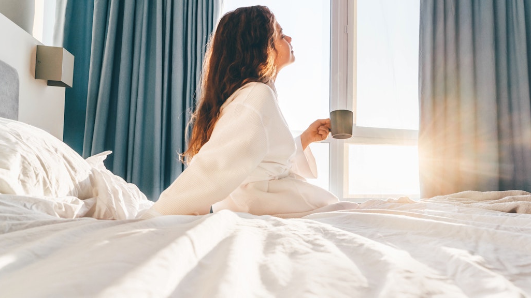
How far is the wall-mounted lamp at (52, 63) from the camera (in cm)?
173.2
